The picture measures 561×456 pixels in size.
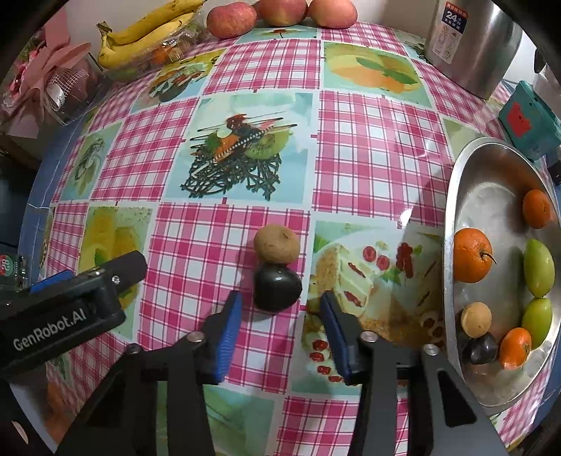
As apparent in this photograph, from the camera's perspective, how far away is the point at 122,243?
0.513 ft

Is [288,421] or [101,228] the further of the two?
[101,228]

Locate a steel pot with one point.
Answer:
(470, 41)

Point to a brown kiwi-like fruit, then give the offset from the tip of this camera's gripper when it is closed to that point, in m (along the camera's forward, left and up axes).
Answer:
[276, 244], offset (-0.014, 0.003, 0.035)

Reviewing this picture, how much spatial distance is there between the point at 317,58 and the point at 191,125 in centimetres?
15.7

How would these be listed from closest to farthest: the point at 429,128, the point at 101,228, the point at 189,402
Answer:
the point at 189,402 < the point at 429,128 < the point at 101,228

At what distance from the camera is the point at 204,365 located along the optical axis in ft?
0.214

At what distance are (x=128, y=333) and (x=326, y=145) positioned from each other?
0.223 metres

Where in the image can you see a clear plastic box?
[168, 49]

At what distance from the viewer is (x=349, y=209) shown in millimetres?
136

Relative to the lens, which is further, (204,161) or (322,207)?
(204,161)

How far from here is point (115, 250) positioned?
0.156 m

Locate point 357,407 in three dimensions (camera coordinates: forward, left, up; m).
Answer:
(0.106, -0.052, -0.112)

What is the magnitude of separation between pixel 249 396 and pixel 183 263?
105 millimetres

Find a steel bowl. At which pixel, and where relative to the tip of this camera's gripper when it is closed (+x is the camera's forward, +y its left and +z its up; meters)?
(452, 195), offset (-0.033, -0.102, 0.064)

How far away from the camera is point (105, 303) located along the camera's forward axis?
0.055 meters

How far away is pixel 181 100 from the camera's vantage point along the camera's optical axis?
7.28 inches

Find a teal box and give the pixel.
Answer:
(528, 121)

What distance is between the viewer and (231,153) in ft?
0.519

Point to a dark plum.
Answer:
[483, 349]

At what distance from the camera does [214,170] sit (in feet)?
0.515

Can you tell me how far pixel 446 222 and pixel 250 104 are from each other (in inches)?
7.18

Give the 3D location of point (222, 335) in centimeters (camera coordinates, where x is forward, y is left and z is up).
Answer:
(7.9, 2.3, -3.8)
